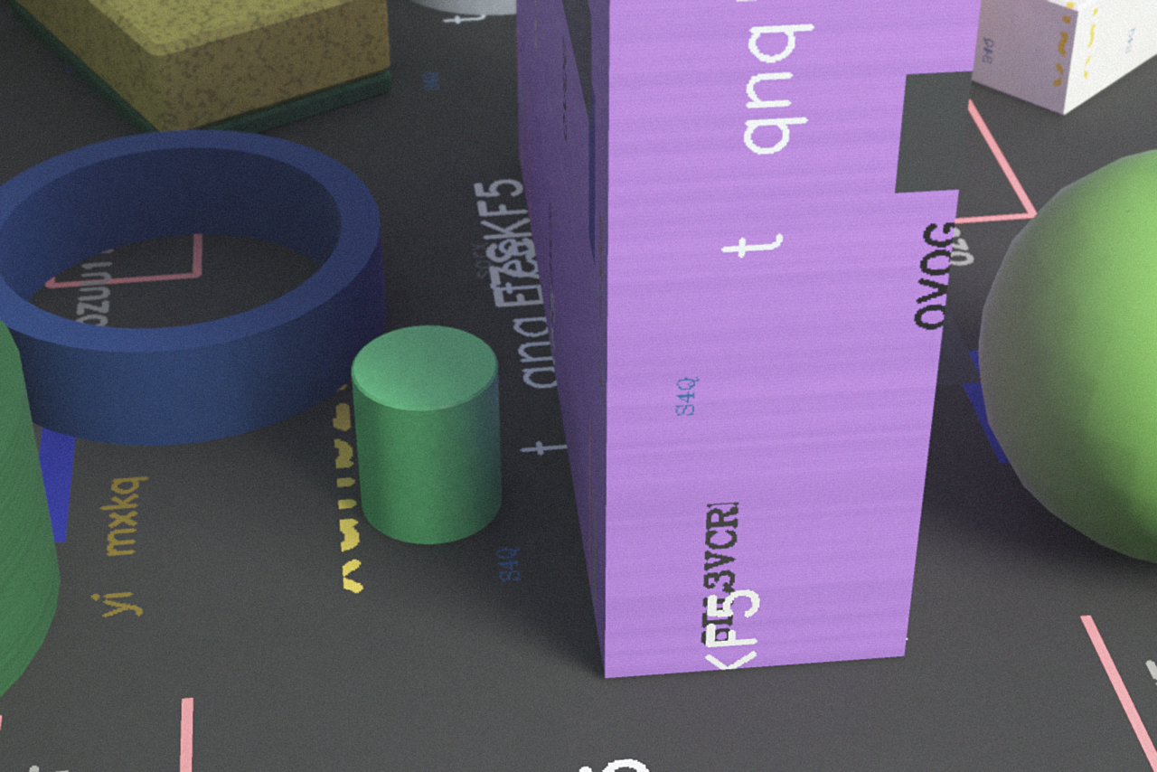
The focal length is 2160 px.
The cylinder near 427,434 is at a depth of four hundred eleven millimetres.
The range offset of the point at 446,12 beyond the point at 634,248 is two hundred seventy-nine millimetres.
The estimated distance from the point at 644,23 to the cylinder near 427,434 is one hundred eighteen millimetres.
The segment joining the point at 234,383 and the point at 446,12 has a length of two hundred five millimetres.
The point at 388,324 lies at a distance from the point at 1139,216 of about one hundred seventy-eight millimetres.
